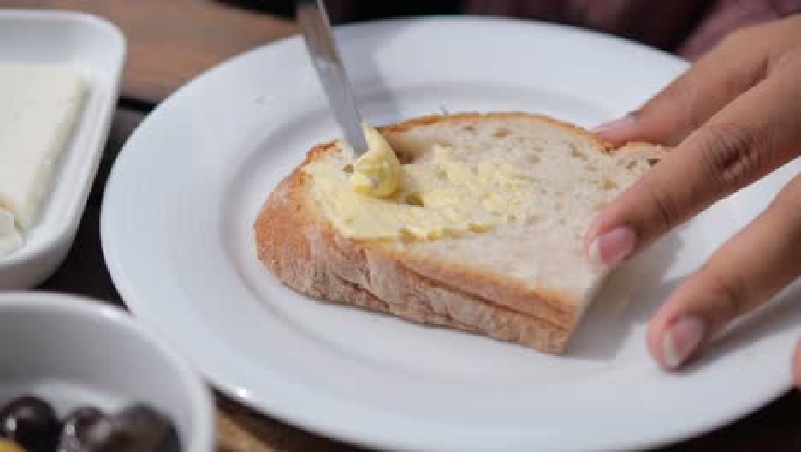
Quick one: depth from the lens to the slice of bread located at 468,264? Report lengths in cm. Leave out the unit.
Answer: 38.5
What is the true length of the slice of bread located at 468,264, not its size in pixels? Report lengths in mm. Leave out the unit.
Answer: 120
